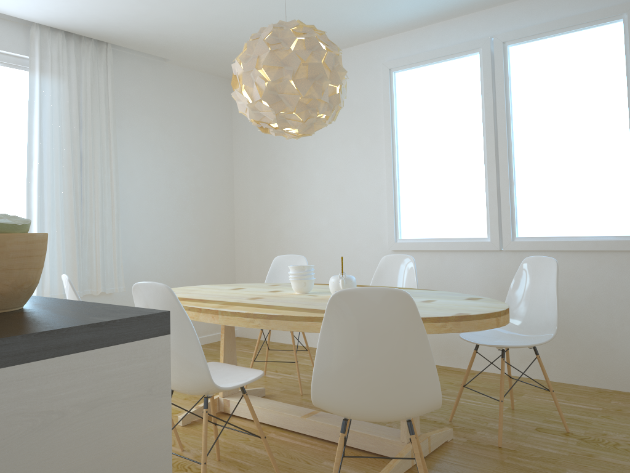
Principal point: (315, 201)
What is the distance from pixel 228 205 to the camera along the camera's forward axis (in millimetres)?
5675

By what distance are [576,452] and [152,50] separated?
4297mm

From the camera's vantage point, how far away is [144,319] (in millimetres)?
901

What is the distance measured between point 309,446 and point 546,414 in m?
1.39

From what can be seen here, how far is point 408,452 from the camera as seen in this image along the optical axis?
7.94 feet

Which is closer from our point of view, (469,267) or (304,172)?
(469,267)

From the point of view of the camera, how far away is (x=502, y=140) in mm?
3948

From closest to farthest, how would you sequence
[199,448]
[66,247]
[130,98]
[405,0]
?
[199,448] → [405,0] → [66,247] → [130,98]

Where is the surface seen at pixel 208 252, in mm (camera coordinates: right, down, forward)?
(-1063, 505, 5425)

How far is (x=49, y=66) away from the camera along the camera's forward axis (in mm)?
4197

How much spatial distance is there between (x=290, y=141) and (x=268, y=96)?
2546mm

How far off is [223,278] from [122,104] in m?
1.97

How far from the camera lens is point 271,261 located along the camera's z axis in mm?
5389

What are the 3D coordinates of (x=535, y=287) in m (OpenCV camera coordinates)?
(1.24, 0.48, 3.07)

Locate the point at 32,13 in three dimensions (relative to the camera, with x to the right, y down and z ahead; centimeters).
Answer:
(-204, -136, 393)

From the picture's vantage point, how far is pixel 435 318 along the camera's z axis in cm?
216

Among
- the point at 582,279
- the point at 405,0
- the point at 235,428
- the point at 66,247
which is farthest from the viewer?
the point at 66,247

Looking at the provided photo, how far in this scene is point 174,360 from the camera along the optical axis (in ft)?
6.94

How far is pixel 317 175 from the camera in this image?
16.6ft

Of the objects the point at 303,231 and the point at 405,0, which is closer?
the point at 405,0

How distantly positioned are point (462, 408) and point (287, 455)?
1187 mm

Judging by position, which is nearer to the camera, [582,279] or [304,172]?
[582,279]

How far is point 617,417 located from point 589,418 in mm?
155
